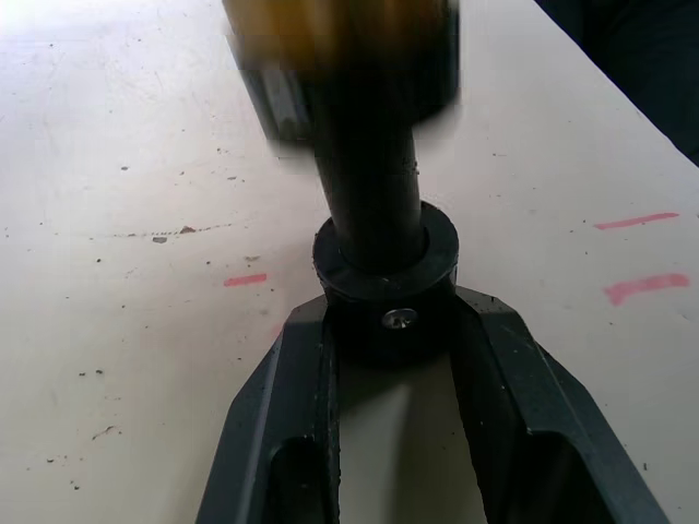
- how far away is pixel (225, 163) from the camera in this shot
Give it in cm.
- approx. 14.2 centimeters
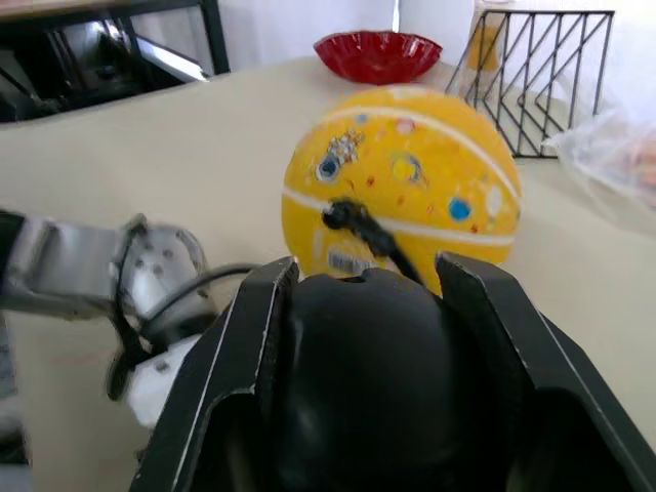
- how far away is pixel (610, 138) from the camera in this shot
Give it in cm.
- approx. 47.7 centimeters
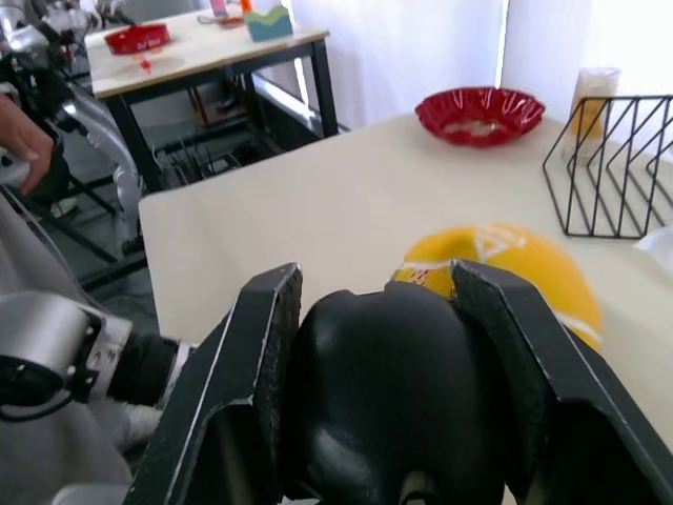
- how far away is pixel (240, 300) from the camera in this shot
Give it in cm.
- approx. 7.4 centimeters
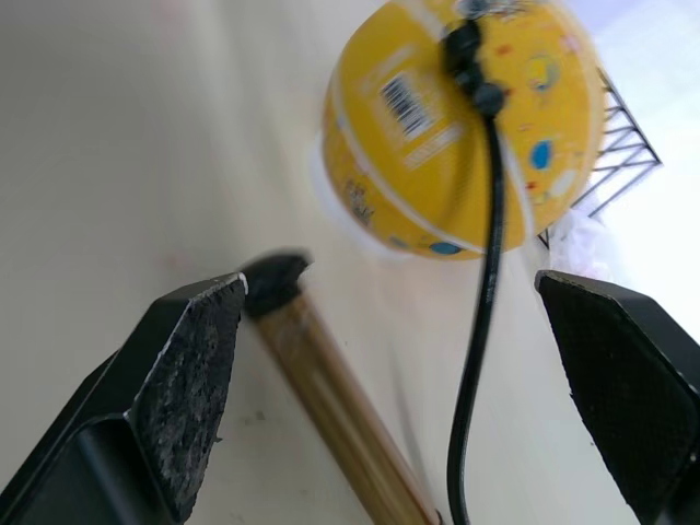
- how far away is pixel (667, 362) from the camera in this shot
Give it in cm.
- approx. 6.0 centimeters
